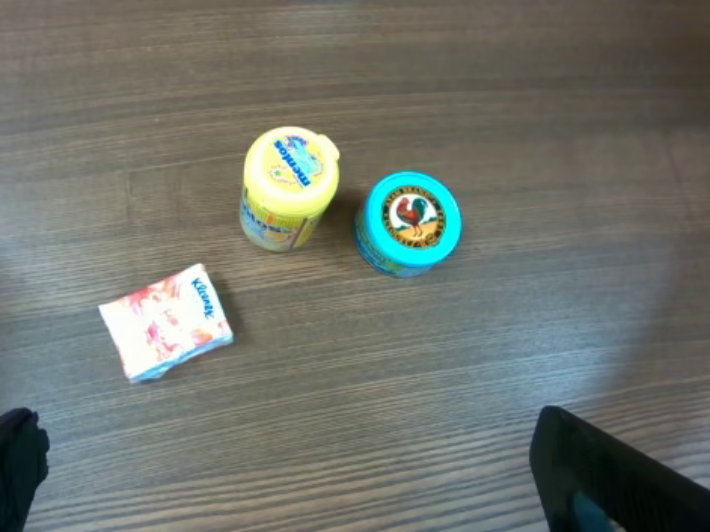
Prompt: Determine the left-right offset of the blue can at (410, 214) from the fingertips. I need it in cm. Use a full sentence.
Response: Measured sideways from the fingers, the position of the blue can at (410, 214) is 8.8 centimetres to the right.

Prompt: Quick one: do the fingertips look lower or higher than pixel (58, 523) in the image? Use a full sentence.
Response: In the image, the fingertips appear higher than pixel (58, 523).

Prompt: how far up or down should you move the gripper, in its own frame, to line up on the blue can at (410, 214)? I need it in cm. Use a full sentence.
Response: For the arm to point straight at the blue can at (410, 214), its up/down shift in the end effector's frame is 5.3 centimetres down.

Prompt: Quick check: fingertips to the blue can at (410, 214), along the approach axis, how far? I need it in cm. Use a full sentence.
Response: The approach-axis offset between the TCP and the blue can at (410, 214) is 26.3 centimetres.

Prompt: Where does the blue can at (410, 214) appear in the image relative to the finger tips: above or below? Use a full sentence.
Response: In the image, the blue can at (410, 214) is above the finger tips.

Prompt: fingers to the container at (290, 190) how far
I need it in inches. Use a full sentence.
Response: Measured at the fingertips, my distance to the container at (290, 190) is 7.9 inches.

